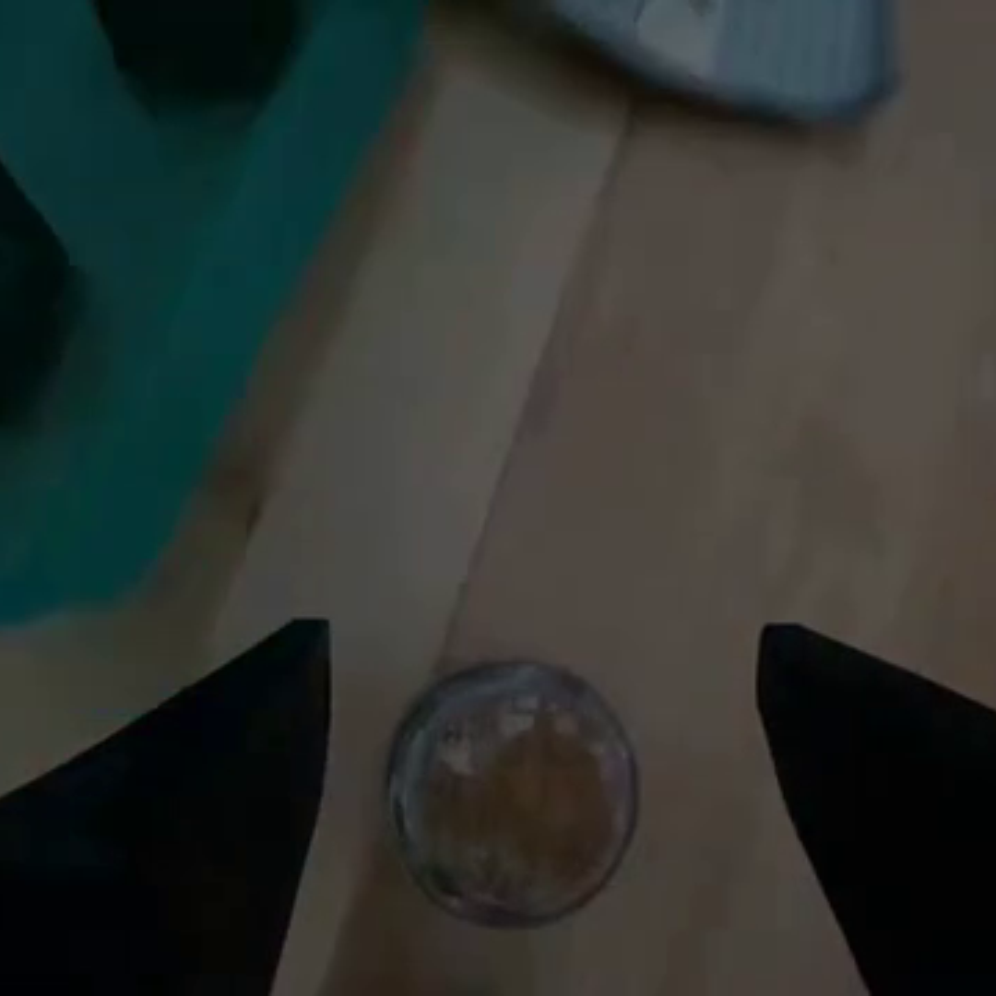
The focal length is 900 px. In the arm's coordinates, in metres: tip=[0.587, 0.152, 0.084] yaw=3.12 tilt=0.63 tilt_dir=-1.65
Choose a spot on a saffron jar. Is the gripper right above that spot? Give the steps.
Saffron jar: at (513, 789)
Where the gripper would land: (540, 677)
Gap right in the picture ≈ -0.004 m
Gap up in the picture ≈ -0.015 m
Picture right, in the arm's axes = (cos(yaw), sin(yaw)) = (cos(3.12), sin(3.12)) = (-1.000, 0.022)
Picture up, in the arm's axes = (-sin(yaw), cos(yaw)) = (-0.022, -1.000)
Move = gap right * picture right + gap up * picture up = -0.004 * (-1.000, 0.022) + (-0.015) * (-0.022, -1.000) = (0.004, 0.015) m
Target = tip + move = (0.587, 0.152) + (0.004, 0.015) = (0.591, 0.167) m
Length of the move = sqrt(0.004^2 + 0.015^2) = 0.016 m
Lined up (within 0.02 m)? 0.016 < 0.02, so yes
